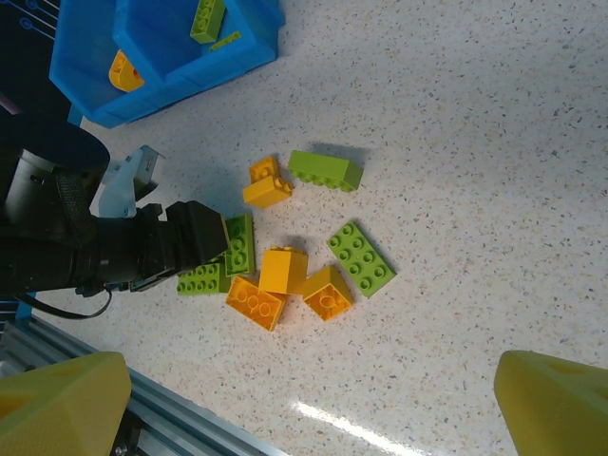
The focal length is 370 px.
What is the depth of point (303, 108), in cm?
40.0
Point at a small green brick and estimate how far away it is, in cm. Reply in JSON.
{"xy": [210, 16], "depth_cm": 46.9}
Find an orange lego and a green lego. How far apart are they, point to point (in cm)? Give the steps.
Orange lego: at (260, 306), depth ~ 35.7 cm
Green lego: at (359, 258), depth ~ 32.5 cm
Difference across the image ~ 10.2 cm
Depth difference = 35.7 - 32.5 = 3.2 cm
Distance = sqrt(difference across the image**2 + depth difference**2) = sqrt(10.2**2 + 3.2**2) = 10.7 cm
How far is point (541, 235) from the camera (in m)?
0.266
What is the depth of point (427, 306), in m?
0.298
